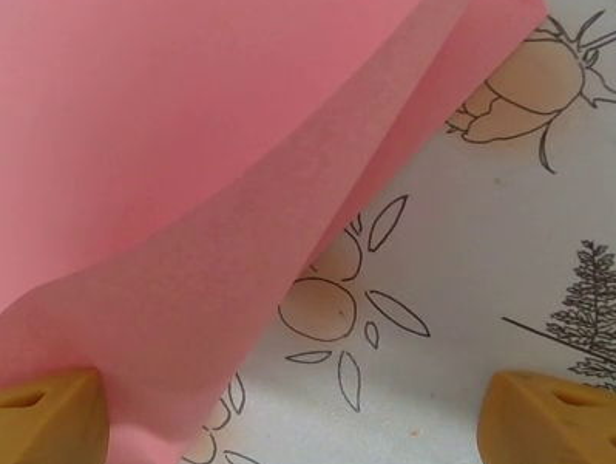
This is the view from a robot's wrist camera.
The depth of point (291, 440) is 11cm.
The real-world distance between point (30, 156) and point (240, 450) is approximately 6cm.
The paper at (156, 163) sits 9cm from the camera.
